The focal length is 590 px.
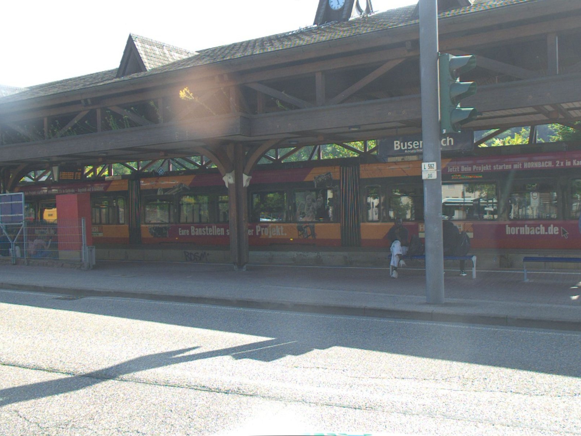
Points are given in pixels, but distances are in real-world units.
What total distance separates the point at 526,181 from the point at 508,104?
9.51 meters

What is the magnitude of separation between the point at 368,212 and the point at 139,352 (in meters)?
17.8

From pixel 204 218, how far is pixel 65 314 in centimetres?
1714

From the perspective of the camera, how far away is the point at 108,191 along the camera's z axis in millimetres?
28474

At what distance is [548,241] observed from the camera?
18463 millimetres

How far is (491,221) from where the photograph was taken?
19.2m

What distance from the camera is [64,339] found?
7.36m

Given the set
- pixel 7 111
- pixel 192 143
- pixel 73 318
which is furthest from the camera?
pixel 7 111

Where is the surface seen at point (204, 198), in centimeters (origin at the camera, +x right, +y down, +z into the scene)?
(-388, -82, 2635)

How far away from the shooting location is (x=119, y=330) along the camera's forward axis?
26.3 ft

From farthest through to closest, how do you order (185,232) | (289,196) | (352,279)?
(185,232), (289,196), (352,279)

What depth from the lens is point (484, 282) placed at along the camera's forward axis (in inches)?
455

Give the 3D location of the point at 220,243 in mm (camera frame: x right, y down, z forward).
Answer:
(-3005, 1060, 25071)

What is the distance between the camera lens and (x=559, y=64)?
35.8 feet

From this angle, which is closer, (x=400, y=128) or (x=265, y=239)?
(x=400, y=128)

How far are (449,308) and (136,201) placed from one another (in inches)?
837

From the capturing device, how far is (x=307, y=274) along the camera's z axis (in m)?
14.1

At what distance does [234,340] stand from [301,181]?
52.1ft

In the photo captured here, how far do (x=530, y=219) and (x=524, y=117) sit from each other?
777cm

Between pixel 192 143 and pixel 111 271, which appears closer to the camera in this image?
pixel 192 143

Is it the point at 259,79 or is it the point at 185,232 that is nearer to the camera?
the point at 259,79

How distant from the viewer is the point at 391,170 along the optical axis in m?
21.0

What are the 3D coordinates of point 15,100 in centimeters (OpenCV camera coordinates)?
(-1006, -409, 2145)
